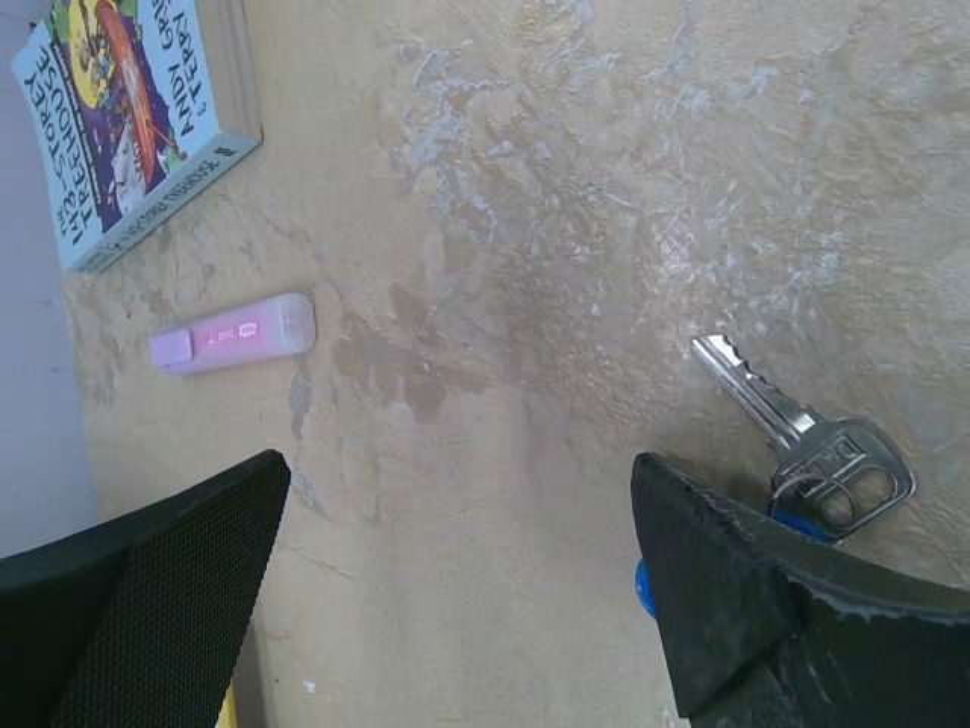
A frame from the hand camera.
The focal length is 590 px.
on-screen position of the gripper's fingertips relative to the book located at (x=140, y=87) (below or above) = below
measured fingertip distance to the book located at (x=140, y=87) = 254 millimeters
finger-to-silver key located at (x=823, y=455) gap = 83 millimeters
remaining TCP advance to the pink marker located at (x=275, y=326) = 84 millimeters
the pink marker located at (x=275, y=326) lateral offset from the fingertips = 75 millimeters to the left
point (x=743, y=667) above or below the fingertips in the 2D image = below
